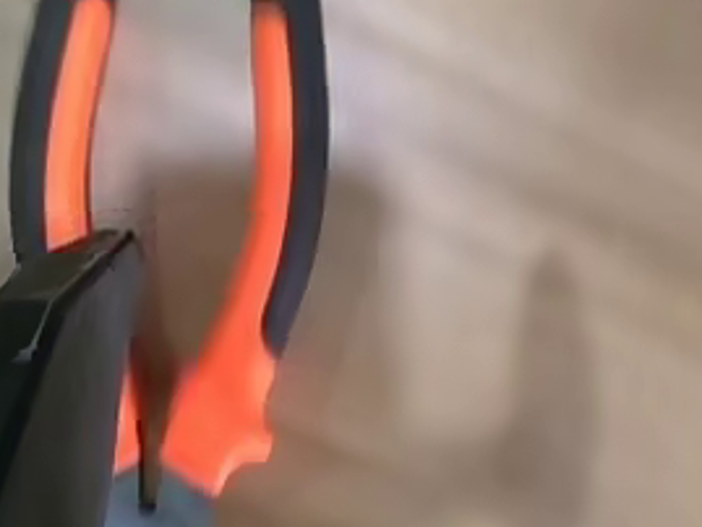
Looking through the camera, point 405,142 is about 8.0 inches away.
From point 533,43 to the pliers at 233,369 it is 3.5 inches.
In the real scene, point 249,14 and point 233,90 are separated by 0.6 inches, point to point.
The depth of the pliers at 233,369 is 7.4 inches.
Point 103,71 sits 7.5 inches from the camera.
